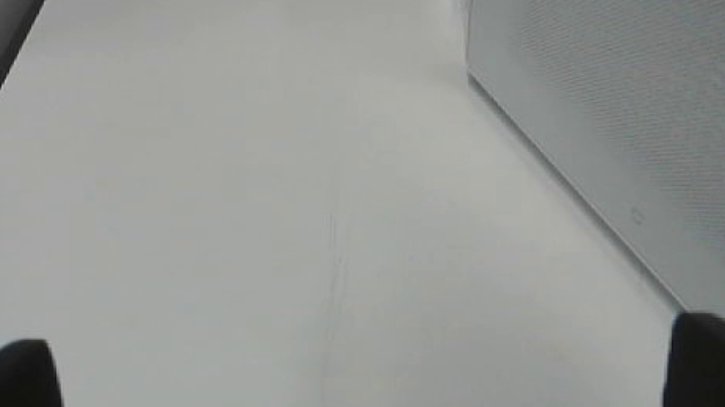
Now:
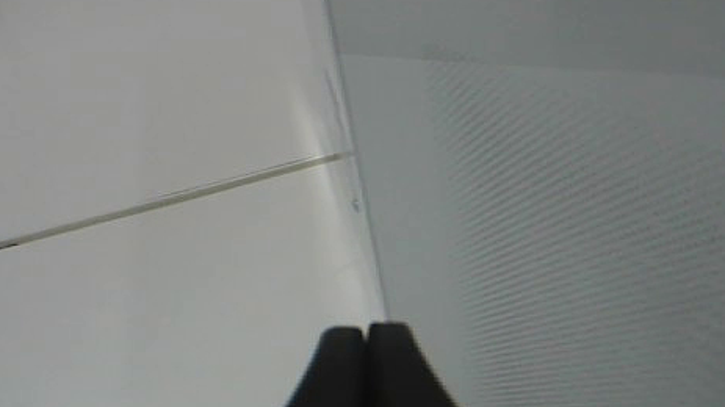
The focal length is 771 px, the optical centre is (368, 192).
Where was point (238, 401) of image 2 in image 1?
[356, 47]
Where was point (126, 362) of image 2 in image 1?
[283, 11]
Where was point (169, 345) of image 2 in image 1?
[313, 8]
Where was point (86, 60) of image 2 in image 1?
out of view
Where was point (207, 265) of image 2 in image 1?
out of view
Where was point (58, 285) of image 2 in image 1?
out of view
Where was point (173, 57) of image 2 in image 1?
out of view
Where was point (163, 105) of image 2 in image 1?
out of view
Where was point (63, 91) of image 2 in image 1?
out of view
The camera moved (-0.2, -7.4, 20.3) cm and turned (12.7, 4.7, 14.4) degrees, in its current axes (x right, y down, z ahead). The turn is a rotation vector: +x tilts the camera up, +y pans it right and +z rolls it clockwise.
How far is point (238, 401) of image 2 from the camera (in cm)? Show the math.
Same point in image 1: (356, 47)
Lens distortion: small
Without the rotation = (356, 47) rotated by (-12.7, -4.7, -14.4) degrees = (280, 233)
Shift in y = 233 − 401 = -168 px
Pixels from centre = 233 − 192 = 41 px
Depth = (focal length × move down − pixels from centre × move ahead) / shift = (771 × (-7.4) − 41 × 20.3) / (-168) = (-5705.4 − 832.3) / (-168) = -6537.7 / (-168) = 38.9 cm
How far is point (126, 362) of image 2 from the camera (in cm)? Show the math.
Same point in image 1: (283, 11)
Lens distortion: small
Without the rotation = (283, 11) rotated by (-12.7, -4.7, -14.4) degrees = (201, 216)
Shift in y = 216 − 362 = -146 px
Pixels from centre = 216 − 192 = 24 px
Depth = (focal length × move down − pixels from centre × move ahead) / shift = (771 × (-7.4) − 24 × 20.3) / (-146) = (-5705.4 − 487.2) / (-146) = -6192.6 / (-146) = 42.4 cm
